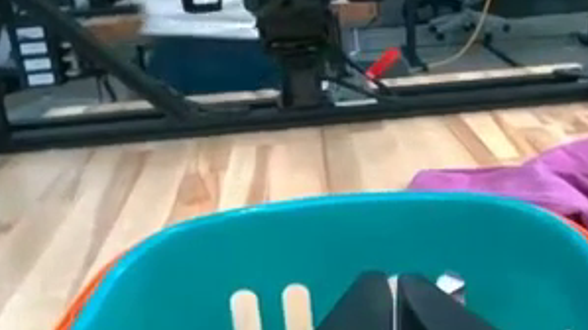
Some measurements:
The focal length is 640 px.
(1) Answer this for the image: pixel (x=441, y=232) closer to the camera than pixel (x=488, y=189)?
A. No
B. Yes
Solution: B
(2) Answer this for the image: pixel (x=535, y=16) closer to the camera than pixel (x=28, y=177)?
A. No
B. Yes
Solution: A
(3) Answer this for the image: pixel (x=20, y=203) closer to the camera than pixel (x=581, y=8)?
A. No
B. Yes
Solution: B
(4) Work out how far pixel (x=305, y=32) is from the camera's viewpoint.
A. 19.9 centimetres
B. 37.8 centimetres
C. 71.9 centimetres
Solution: C
